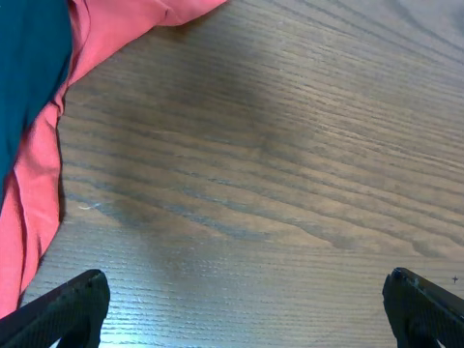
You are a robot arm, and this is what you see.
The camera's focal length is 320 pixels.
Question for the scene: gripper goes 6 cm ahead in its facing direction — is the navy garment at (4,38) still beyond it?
yep

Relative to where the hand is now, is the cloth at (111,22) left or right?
left

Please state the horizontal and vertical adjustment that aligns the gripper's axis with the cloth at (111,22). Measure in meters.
0.093 m left, then 0.072 m up

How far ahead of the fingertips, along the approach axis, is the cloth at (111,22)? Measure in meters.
0.166 m

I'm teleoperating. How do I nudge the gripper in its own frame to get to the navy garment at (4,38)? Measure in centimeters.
13.6 cm left, then 6.4 cm up, then 11.8 cm forward

